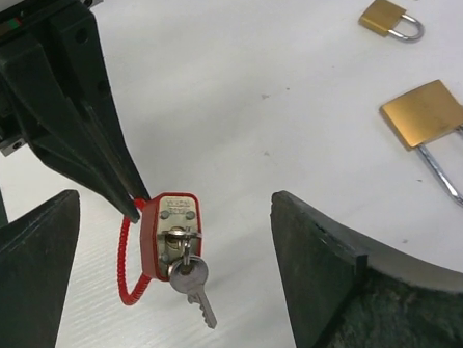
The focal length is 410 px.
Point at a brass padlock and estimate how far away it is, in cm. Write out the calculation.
Position in the image: (382, 16)
Edge pixels: (367, 8), (421, 37)
Apparent size = sqrt((421 - 367)^2 + (37 - 8)^2) = 61 px
True size: about 5.9 cm
Depth = focal length * true size / apparent size = 410 * 5.9 / 61 = 39.7 cm
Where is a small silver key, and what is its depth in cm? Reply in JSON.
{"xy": [188, 284], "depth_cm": 15.7}
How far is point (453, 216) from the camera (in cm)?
31.8
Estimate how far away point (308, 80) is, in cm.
39.3
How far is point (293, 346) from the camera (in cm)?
29.2
